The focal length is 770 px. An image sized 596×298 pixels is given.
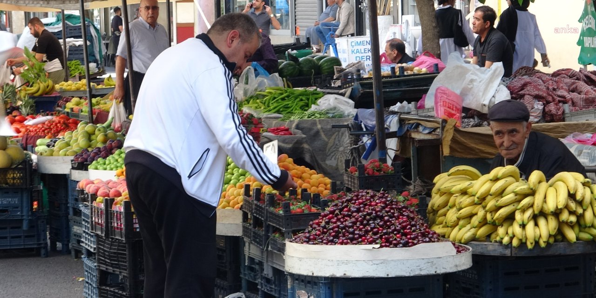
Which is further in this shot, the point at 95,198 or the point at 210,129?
the point at 95,198

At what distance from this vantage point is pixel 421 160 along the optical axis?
235 inches

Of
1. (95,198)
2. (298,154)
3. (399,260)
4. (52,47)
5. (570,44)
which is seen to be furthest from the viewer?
(570,44)

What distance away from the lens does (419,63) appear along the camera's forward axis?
1027 centimetres

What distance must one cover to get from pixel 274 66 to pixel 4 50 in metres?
3.36

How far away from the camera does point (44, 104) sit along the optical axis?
1311cm

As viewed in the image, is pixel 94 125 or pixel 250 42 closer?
pixel 250 42

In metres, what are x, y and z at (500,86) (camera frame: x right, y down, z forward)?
(1.83, -0.56, 6.96)

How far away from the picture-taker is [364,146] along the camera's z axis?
650 cm

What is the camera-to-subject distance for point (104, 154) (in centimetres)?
765

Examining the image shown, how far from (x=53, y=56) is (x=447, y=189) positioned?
12.1 metres

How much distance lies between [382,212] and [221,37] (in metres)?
1.24

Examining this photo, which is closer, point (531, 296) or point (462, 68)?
point (531, 296)

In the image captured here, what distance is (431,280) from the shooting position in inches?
157

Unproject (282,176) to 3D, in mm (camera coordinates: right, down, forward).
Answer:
(-80, 140, 3975)

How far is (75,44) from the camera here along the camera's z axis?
2273 cm

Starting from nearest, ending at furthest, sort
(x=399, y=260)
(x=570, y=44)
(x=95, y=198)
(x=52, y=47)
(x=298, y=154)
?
1. (x=399, y=260)
2. (x=95, y=198)
3. (x=298, y=154)
4. (x=52, y=47)
5. (x=570, y=44)

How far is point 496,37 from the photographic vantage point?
8867 mm

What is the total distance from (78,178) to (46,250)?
3.31 ft

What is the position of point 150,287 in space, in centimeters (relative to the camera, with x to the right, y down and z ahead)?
(-80, 75, 417)

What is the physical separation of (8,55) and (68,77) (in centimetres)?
585

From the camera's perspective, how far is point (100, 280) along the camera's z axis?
5594 mm

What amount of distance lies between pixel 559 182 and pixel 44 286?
460 cm
